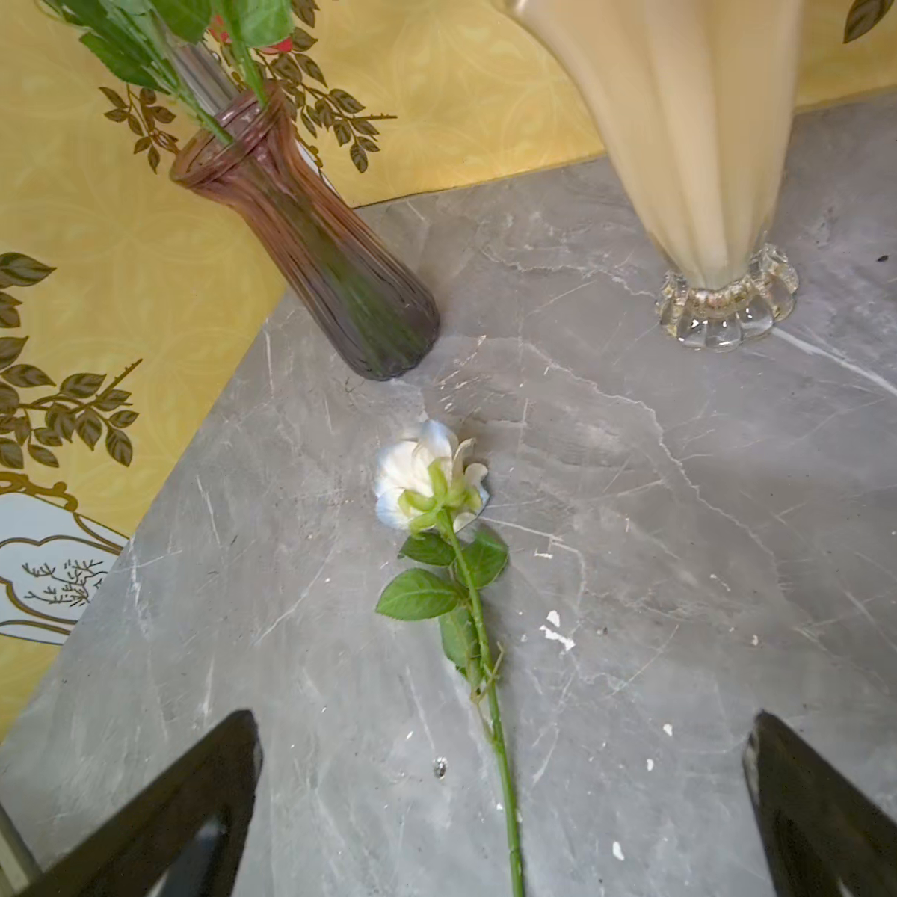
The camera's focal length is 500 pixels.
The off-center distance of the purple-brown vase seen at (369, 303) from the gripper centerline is 107 mm to the left.
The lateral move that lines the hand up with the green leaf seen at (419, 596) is 46 mm to the left.
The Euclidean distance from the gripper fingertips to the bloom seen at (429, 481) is 252 mm.
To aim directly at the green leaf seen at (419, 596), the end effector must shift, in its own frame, down.
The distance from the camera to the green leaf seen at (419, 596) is 308 mm.
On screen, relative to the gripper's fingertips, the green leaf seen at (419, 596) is higher.
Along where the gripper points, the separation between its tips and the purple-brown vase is 370 mm.
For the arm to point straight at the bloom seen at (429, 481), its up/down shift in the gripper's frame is 81 mm down.
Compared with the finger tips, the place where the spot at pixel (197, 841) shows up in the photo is lower.
